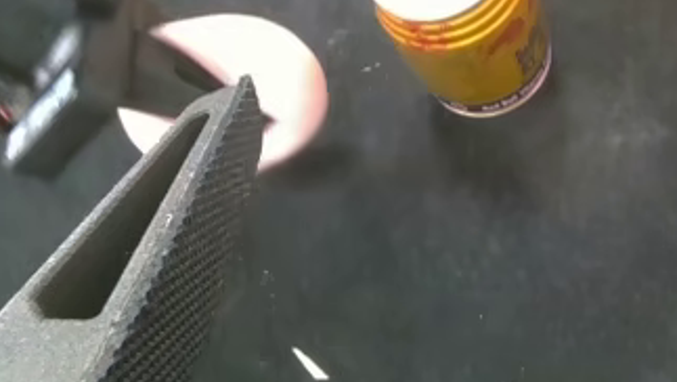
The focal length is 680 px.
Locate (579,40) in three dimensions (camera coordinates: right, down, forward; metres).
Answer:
(0.117, -0.073, 0.313)

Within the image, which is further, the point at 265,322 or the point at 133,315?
the point at 265,322

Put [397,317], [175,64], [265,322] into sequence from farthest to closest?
1. [265,322]
2. [397,317]
3. [175,64]

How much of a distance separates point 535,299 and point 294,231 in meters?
0.12

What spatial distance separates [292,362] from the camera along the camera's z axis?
0.33 meters

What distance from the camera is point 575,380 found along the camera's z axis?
27.5 centimetres

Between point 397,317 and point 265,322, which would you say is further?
point 265,322

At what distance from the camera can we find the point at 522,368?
0.28 metres

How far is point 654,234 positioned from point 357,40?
18.4 centimetres

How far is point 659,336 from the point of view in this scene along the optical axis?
26.4 cm

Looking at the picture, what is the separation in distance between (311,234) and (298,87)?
0.08 meters

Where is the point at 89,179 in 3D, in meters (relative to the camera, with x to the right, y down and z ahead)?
(-0.139, -0.008, 0.418)

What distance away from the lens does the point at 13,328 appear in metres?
0.09

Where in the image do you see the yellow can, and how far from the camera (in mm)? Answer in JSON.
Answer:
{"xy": [457, 5], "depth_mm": 244}

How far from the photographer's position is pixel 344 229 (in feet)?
1.11

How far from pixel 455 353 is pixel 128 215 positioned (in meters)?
0.22

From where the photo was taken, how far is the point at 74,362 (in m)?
0.08

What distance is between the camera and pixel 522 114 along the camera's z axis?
1.034 feet
